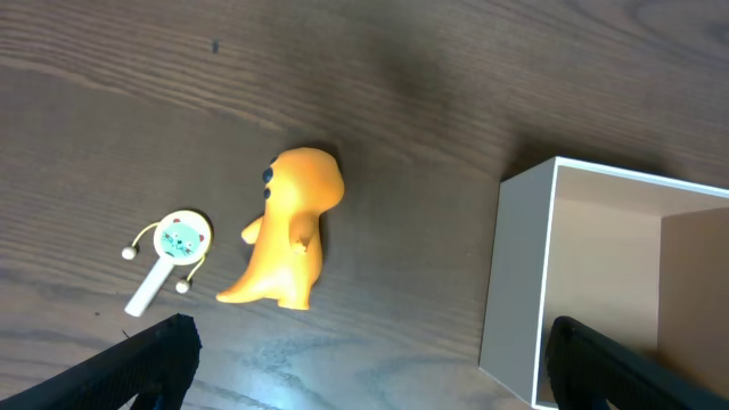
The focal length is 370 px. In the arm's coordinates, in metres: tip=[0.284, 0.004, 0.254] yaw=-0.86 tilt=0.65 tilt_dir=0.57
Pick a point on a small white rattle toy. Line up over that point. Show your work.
Small white rattle toy: pixel (183, 232)
Going straight down, the gripper lands at: (338, 290)
Error right in the image ≈ -0.144 m
Error up in the image ≈ 0.052 m
Image right, in the arm's axes = (cos(yaw), sin(yaw)) = (cos(-0.86), sin(-0.86)) = (0.652, -0.758)
Image up, in the arm's axes = (-sin(yaw), cos(yaw)) = (0.758, 0.652)
Move = error right · image right + error up · image up = -0.144 · (0.652, -0.758) + 0.052 · (0.758, 0.652) = (-0.054, 0.143) m
Target = tip + move = (0.284, 0.004) + (-0.054, 0.143) = (0.230, 0.147) m
Length of the move = √((-0.054)² + 0.143²) = 0.153 m
Lined up before the move (within 0.02 m)? 0.153 ≥ 0.02, so no
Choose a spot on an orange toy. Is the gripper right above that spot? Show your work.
Orange toy: pixel (302, 177)
Going straight down, the gripper lands at: (338, 290)
Error right in the image ≈ -0.033 m
Error up in the image ≈ 0.095 m
Image right, in the arm's axes = (cos(yaw), sin(yaw)) = (cos(-0.86), sin(-0.86)) = (0.652, -0.758)
Image up, in the arm's axes = (-sin(yaw), cos(yaw)) = (0.758, 0.652)
Move = error right · image right + error up · image up = -0.033 · (0.652, -0.758) + 0.095 · (0.758, 0.652) = (0.050, 0.087) m
Target = tip + move = (0.284, 0.004) + (0.050, 0.087) = (0.334, 0.091) m
Length of the move = √(0.050² + 0.087²) = 0.100 m
Lined up (within 0.02 m)? 0.100 ≥ 0.02, so no
